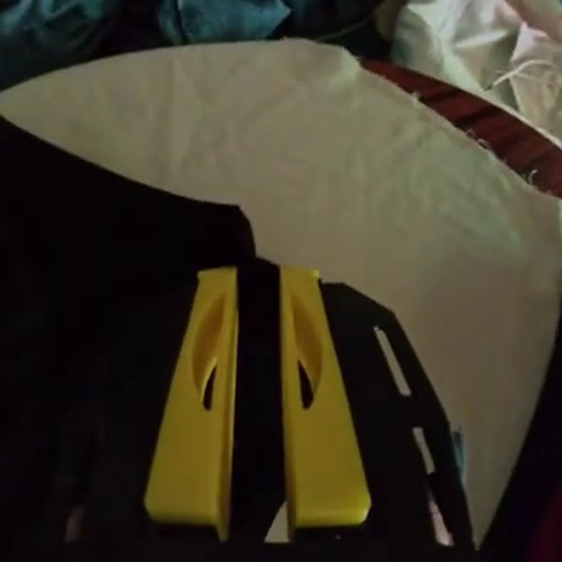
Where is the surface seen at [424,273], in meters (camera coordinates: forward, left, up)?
(0.367, -0.136, 0.007)

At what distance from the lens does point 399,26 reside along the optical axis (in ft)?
1.63

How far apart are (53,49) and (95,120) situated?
12.9cm

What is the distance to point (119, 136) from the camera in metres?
0.32

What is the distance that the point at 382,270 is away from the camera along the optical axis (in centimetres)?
35.8

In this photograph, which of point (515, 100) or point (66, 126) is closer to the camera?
point (66, 126)

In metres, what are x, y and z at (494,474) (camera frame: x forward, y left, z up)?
(0.355, -0.223, -0.198)

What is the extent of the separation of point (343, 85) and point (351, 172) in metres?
0.10

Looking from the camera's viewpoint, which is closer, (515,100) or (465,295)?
(465,295)

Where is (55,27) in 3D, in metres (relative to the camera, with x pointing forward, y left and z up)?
(0.329, 0.234, 0.267)

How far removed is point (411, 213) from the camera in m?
0.37

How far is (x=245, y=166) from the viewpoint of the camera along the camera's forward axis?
344 millimetres

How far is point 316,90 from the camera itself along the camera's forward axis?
37.3 cm

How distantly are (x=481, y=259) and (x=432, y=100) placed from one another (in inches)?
7.19

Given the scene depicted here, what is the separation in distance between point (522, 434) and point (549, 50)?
0.63 metres

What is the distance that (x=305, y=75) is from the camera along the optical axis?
0.37 m

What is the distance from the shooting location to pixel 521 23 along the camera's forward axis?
540mm

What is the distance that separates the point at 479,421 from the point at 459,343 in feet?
0.27

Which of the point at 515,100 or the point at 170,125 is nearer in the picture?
the point at 170,125

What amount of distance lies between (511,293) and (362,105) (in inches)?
9.86

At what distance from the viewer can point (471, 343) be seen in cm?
36.8
